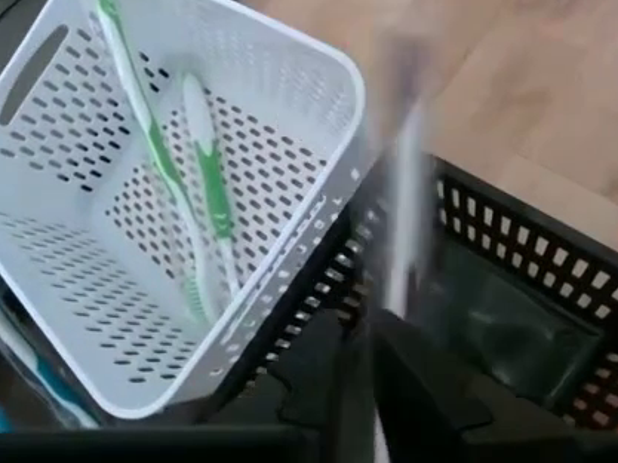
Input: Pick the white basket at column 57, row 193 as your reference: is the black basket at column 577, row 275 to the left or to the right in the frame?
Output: right
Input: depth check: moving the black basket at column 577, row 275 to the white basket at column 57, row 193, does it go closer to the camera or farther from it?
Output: farther
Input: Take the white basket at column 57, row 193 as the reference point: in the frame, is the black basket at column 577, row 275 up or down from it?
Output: down
